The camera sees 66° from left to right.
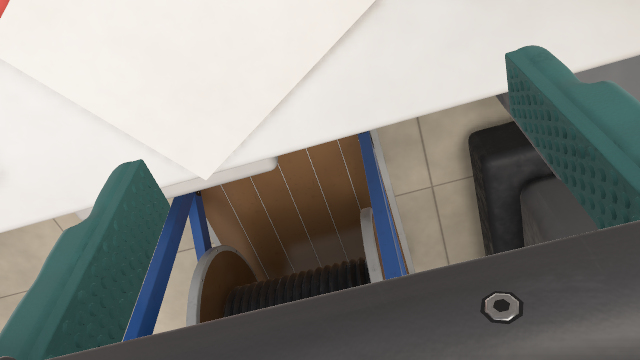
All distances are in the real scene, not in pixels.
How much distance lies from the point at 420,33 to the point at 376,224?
18.44 inches

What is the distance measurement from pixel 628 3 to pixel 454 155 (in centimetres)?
99.0

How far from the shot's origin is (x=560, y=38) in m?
0.562

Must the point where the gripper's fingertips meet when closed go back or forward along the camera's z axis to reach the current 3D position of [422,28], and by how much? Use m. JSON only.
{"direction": "forward", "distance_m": 0.398}

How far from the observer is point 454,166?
1.545m

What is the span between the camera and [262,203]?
1.417m

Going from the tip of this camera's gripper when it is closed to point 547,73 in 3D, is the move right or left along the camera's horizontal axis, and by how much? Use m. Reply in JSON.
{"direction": "right", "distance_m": 0.055}

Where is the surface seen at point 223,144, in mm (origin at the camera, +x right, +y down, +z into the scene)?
(-120, -44, 619)

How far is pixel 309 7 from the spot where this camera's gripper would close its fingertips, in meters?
0.403

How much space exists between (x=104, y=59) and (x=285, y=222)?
0.958 metres

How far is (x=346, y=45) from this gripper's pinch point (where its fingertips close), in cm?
43.0

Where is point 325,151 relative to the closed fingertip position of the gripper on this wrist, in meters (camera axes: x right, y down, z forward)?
(0.014, -0.062, 1.171)

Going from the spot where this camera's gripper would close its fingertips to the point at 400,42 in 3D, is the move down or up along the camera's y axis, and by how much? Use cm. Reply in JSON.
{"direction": "up", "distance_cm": 14.1}

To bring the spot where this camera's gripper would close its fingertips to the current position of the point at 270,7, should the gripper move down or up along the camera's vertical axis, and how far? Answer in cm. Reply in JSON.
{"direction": "up", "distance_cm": 16.6}

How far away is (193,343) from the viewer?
0.068 metres

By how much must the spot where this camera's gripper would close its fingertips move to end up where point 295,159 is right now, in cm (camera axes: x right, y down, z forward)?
(-6.7, -4.1, 118.3)

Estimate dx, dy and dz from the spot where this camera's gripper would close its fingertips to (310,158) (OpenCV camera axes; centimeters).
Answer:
(-2.6, -4.4, 118.2)

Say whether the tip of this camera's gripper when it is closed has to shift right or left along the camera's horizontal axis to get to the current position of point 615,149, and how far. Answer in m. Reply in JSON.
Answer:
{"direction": "right", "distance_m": 0.054}

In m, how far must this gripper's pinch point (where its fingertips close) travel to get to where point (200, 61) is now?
0.435

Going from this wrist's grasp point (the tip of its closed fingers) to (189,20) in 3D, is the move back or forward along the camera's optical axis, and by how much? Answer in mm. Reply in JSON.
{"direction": "forward", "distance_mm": 369}
